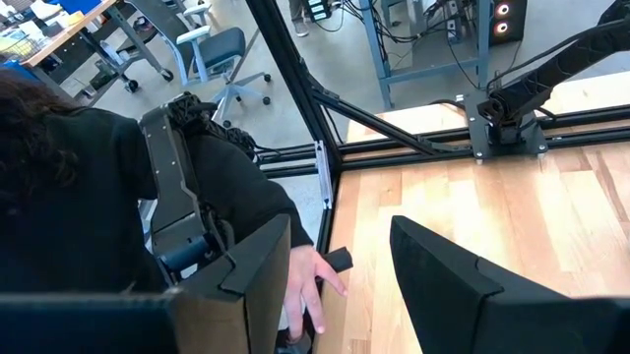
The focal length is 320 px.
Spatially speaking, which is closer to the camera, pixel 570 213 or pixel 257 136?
pixel 570 213

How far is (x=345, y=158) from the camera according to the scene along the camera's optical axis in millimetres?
793

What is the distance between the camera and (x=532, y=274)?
488 millimetres

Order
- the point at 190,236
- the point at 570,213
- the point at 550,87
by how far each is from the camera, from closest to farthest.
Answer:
the point at 190,236 < the point at 550,87 < the point at 570,213

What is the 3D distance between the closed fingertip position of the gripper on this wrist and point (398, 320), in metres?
0.48

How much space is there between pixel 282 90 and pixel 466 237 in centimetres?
248.7

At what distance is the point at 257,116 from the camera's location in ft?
8.91

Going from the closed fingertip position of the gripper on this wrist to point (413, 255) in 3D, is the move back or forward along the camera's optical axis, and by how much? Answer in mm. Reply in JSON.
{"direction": "back", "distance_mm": 23}

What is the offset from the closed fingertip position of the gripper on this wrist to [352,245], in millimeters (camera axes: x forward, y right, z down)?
(524, 68, 121)

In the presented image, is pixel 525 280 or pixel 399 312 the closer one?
pixel 525 280

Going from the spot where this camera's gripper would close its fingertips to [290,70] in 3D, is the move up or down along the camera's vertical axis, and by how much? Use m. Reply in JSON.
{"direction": "up", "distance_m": 0.209}

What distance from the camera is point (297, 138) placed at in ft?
7.61

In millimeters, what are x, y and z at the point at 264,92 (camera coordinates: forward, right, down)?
(2942, -452, -754)

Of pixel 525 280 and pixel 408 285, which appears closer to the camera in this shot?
pixel 525 280

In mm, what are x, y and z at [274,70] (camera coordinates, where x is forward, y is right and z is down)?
(3133, -386, -1026)

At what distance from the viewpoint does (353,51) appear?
109.79 inches

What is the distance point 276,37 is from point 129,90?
439.4cm

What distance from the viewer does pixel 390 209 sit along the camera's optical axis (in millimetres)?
656

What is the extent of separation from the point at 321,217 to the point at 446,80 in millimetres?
1720

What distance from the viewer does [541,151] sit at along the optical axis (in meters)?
0.59

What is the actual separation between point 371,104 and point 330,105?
1.67 m

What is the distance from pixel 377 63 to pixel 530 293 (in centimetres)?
199.0

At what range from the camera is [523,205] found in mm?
562

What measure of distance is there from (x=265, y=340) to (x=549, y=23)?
2.80 metres

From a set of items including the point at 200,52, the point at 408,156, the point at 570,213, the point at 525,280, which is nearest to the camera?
the point at 525,280

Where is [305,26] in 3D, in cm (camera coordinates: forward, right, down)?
(344.8, -8.5, -161.1)

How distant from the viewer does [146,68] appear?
4.44m
